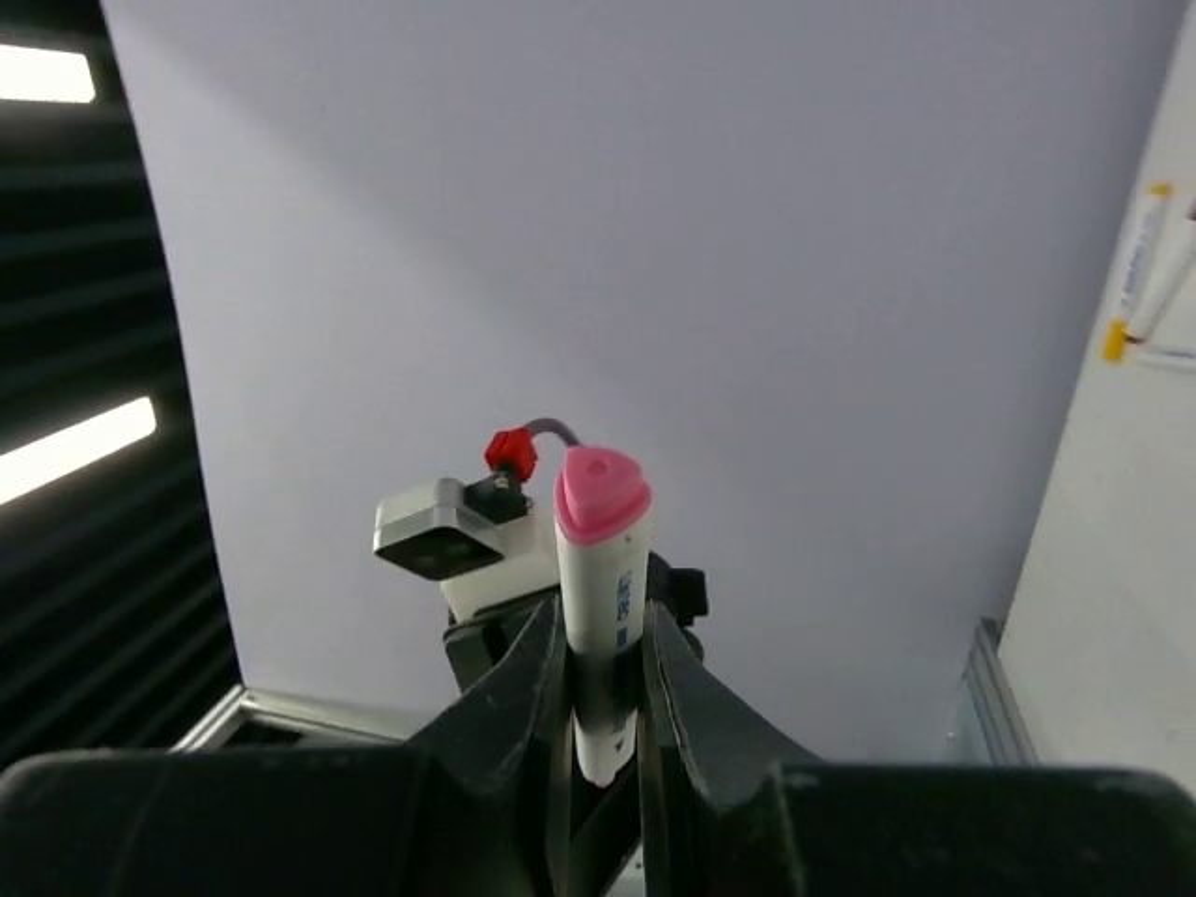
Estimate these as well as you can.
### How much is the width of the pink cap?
1.4 cm

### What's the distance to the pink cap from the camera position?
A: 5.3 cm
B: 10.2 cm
B: 10.2 cm

